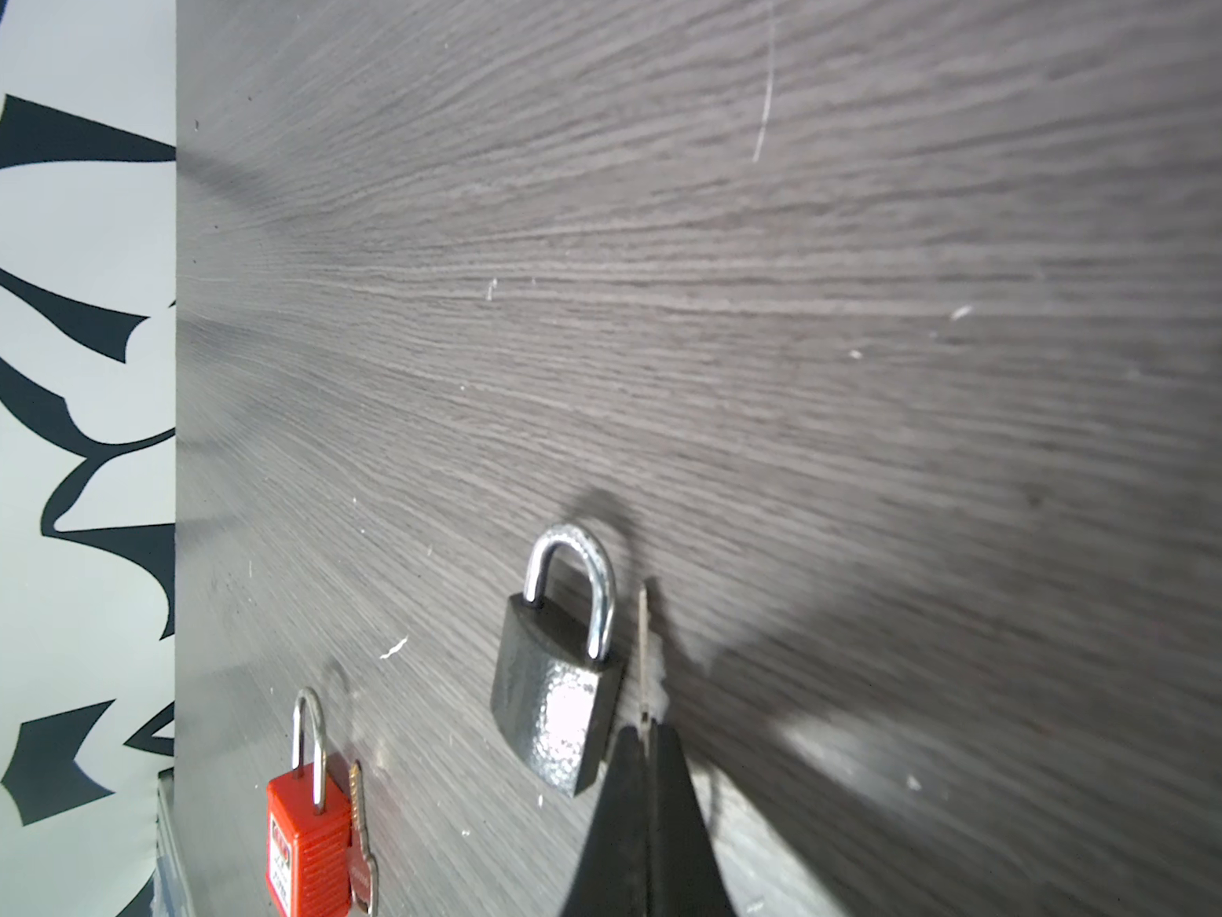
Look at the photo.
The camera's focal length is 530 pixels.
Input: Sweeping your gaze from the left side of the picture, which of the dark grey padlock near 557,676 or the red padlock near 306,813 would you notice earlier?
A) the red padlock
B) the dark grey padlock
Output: A)
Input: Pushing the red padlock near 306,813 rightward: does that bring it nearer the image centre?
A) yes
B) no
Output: A)
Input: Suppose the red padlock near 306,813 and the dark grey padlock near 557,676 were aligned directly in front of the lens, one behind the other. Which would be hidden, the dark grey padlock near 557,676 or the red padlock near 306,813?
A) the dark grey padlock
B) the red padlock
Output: B)
